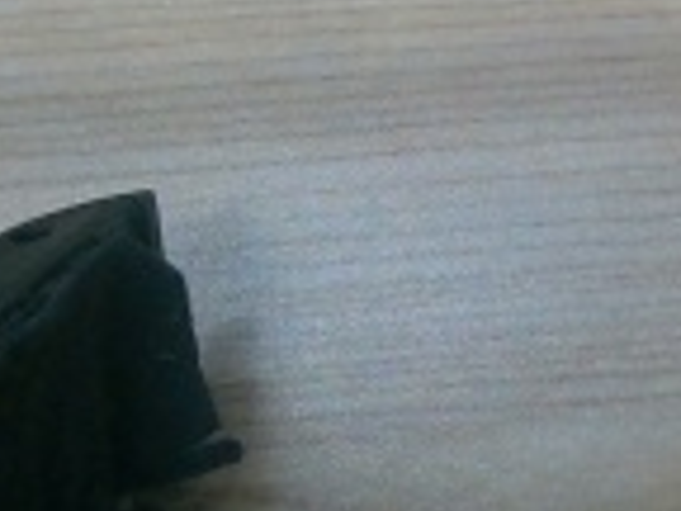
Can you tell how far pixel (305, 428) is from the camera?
The camera is 10.0 centimeters from pixel (305, 428).
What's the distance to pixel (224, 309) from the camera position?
About 10.6 centimeters.
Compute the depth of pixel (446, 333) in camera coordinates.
10.1 centimeters from the camera.
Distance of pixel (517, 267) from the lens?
Around 10.1 centimeters.
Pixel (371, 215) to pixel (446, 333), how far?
I get 1.5 centimeters.
